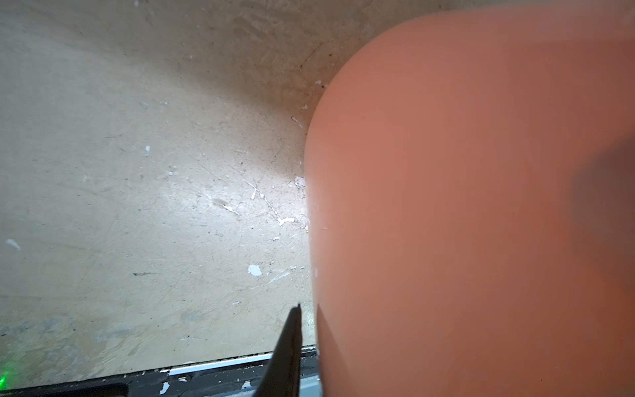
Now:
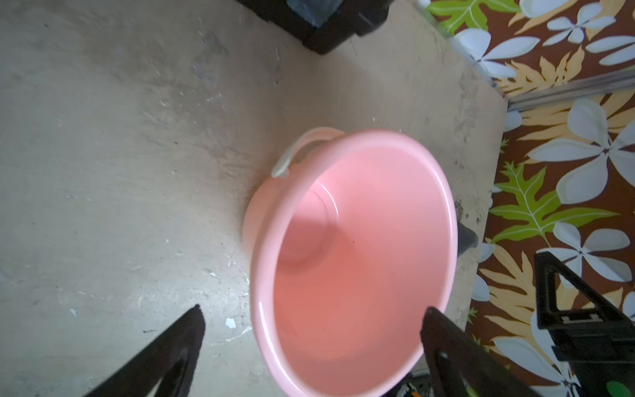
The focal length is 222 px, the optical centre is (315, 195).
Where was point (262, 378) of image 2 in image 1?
hidden
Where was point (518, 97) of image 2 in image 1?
out of view
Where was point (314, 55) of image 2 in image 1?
out of view
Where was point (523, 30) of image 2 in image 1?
out of view
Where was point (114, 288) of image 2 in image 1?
[73, 216]
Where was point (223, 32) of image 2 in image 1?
out of view
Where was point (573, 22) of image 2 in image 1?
out of view
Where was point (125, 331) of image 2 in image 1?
[106, 272]
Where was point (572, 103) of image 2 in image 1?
out of view
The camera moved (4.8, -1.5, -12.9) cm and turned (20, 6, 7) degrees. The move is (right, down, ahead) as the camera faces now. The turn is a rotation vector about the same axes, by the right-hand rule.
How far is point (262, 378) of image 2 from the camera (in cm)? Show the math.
In image 1: hidden, so can't triangulate
Depth by eye ≈ 33.9 cm
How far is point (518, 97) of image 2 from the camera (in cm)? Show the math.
In image 1: out of view, so can't triangulate
Depth by eye ≈ 67.4 cm
